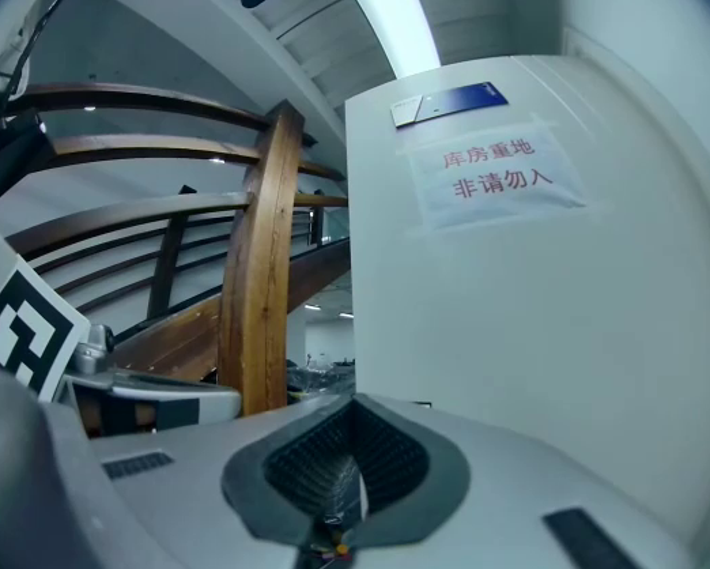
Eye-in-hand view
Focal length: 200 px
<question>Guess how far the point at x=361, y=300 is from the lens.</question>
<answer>36.5 centimeters.</answer>
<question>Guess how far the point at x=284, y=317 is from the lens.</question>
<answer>60.1 centimeters.</answer>
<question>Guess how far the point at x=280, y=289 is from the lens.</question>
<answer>60.6 centimeters.</answer>
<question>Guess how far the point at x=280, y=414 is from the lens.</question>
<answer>8.4 centimeters.</answer>
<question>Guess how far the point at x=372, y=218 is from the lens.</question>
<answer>39.6 centimeters.</answer>
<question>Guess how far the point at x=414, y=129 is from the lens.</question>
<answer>40.4 centimeters.</answer>
